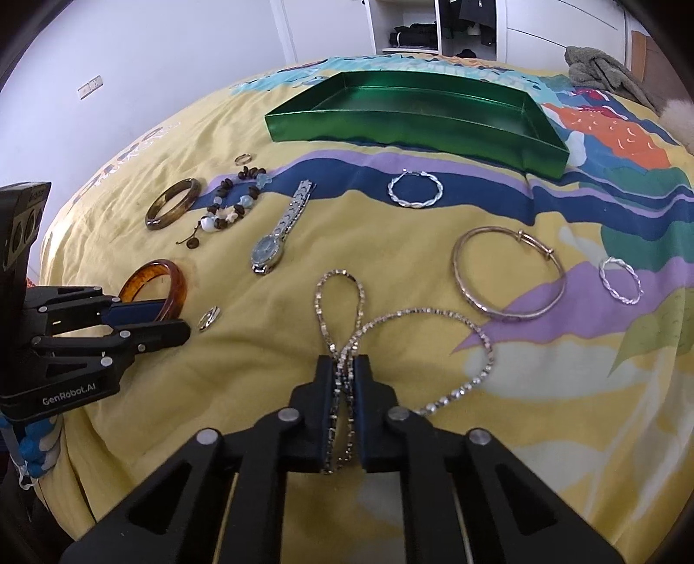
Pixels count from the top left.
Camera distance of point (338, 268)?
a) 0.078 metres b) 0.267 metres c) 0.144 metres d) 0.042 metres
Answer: c
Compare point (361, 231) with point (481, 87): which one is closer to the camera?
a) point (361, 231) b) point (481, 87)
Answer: a
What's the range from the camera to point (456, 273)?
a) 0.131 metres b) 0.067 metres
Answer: a
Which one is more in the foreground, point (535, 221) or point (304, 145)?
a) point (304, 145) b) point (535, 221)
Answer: b
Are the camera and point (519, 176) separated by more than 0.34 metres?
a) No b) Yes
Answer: a
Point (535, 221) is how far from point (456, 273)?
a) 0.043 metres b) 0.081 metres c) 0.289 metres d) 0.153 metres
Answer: b
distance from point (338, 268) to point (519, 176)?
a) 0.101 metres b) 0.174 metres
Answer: b
